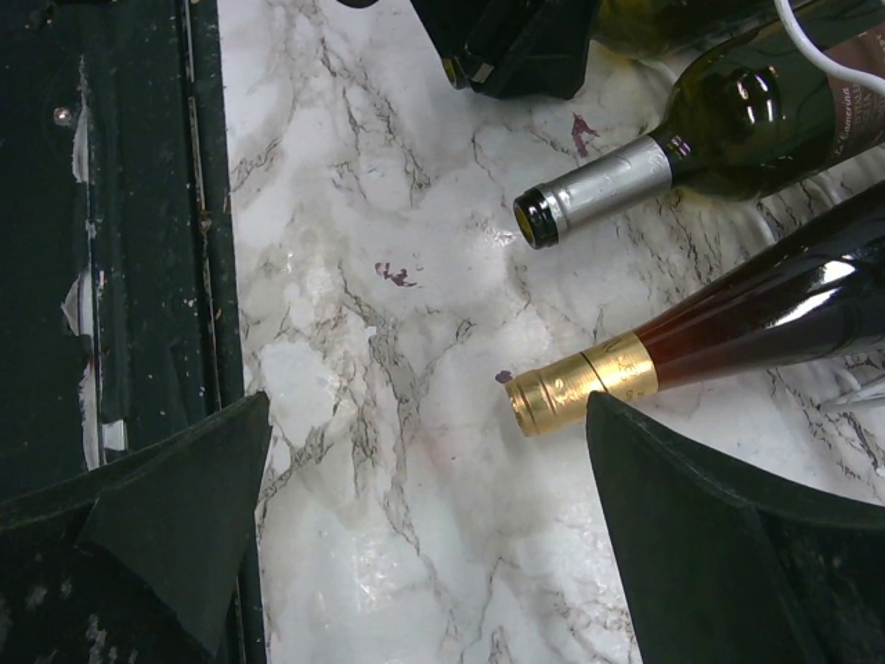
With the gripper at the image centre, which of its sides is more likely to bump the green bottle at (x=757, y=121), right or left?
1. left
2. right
2
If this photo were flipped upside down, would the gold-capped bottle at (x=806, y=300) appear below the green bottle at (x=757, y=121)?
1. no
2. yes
1
